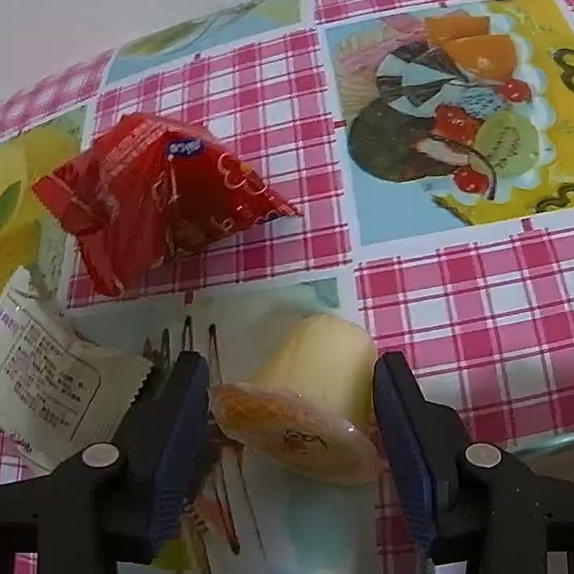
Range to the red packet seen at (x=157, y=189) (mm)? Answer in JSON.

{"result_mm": 149}

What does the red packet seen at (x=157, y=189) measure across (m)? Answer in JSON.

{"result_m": 0.059}

